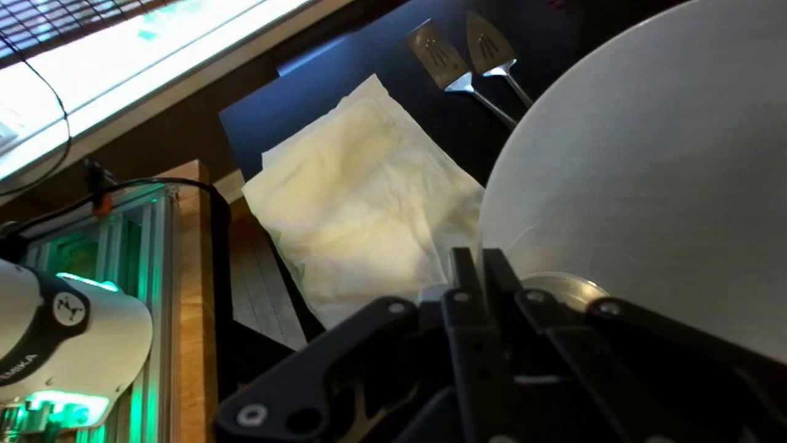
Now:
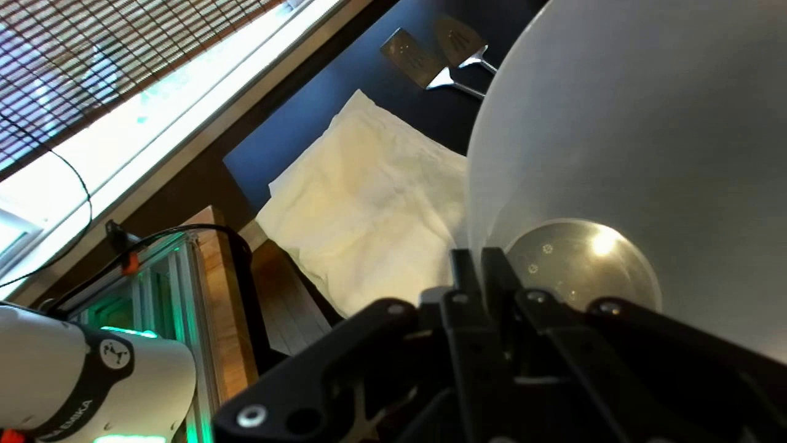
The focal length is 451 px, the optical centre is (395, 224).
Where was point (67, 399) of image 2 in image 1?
[10, 351]
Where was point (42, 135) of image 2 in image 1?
[30, 38]
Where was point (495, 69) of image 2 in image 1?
[524, 89]
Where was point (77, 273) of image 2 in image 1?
[47, 188]
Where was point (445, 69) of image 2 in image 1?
[468, 74]
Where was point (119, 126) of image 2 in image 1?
[116, 44]
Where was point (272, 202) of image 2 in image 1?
[262, 175]
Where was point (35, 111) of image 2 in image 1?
[27, 10]
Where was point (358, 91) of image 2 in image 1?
[373, 76]
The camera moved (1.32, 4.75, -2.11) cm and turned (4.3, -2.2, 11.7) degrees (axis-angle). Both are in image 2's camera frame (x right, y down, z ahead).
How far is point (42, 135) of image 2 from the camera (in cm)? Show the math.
Match in image 1: (30, 38)
Lens distortion: small
Without the rotation = (30, 38) rotated by (-4.3, 2.2, -11.7) degrees = (40, 152)
Shift in y = 152 - 135 = 17 px
Pixels from centre = 152 - 224 = -72 px
Depth = (focal length * move down - pixels from centre * move ahead) / shift = (451 * 4.75 - (-72) * (-2.11)) / 17 = (2142.25 - 151.92) / 17 = 1990.33 / 17 = 117.1 cm
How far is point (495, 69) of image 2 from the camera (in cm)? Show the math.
Match in image 1: (524, 89)
Lens distortion: small
Without the rotation = (524, 89) rotated by (-4.3, 2.2, -11.7) degrees = (513, 99)
Shift in y = 99 - 69 = 30 px
Pixels from centre = 99 - 224 = -125 px
Depth = (focal length * move down - pixels from centre * move ahead) / shift = (451 * 4.75 - (-125) * (-2.11)) / 30 = (2142.25 - 263.75) / 30 = 1878.5 / 30 = 62.6 cm
